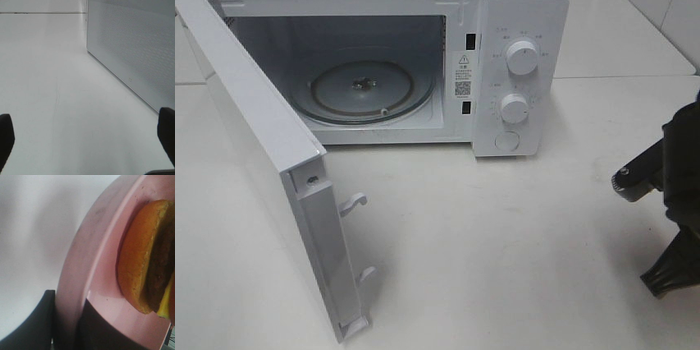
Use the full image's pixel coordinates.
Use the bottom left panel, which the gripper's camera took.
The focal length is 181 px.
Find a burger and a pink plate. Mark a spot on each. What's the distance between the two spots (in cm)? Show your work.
Burger: pixel (144, 255), depth ~ 13.5 cm
Pink plate: pixel (73, 270), depth ~ 8.2 cm
Gap across the image ~ 5.6 cm
Depth gap = 13.5 - 8.2 = 5.3 cm
Straight-line distance = sqrt(gap across the image**2 + depth gap**2) = sqrt(5.6**2 + 5.3**2) = 7.7 cm
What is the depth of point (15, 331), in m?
0.07
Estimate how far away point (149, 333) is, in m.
0.18
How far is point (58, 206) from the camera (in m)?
0.21
